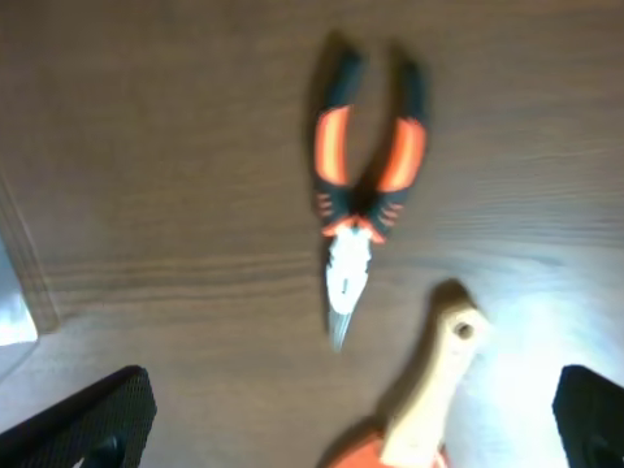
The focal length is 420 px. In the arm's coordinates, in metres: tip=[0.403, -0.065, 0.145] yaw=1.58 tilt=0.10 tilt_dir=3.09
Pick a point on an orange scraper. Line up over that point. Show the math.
Orange scraper: pixel (406, 447)
Spot straight below the gripper: (348, 215)
Gap right in the picture: about 0.040 m
Gap up in the picture: about -0.159 m
Picture right, in the arm's axes = (cos(yaw), sin(yaw)) = (cos(1.58), sin(1.58)) = (-0.009, 1.000)
Picture up, in the arm's axes = (-sin(yaw), cos(yaw)) = (-1.000, -0.009)
Move = gap right * picture right + gap up * picture up = 0.040 * (-0.009, 1.000) + (-0.159) * (-1.000, -0.009) = (0.159, 0.041) m
Goal = tip + move = (0.403, -0.065) + (0.159, 0.041) = (0.562, -0.024) m
Length of the move = sqrt(0.159^2 + 0.041^2) = 0.164 m
Already lined up (within 0.02 m)? 0.164 >= 0.02, so no
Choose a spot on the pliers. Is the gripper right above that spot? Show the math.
Pliers: pixel (359, 228)
Spot straight below the gripper: (348, 215)
Gap right in the picture: about 0.006 m
Gap up in the picture: about -0.007 m
Picture right, in the arm's axes = (cos(yaw), sin(yaw)) = (cos(1.58), sin(1.58)) = (-0.009, 1.000)
Picture up, in the arm's axes = (-sin(yaw), cos(yaw)) = (-1.000, -0.009)
Move = gap right * picture right + gap up * picture up = 0.006 * (-0.009, 1.000) + (-0.007) * (-1.000, -0.009) = (0.007, 0.006) m
Goal = tip + move = (0.403, -0.065) + (0.007, 0.006) = (0.410, -0.059) m
Length of the move = sqrt(0.007^2 + 0.006^2) = 0.009 m
Lined up (within 0.02 m)? 0.009 < 0.02, so yes
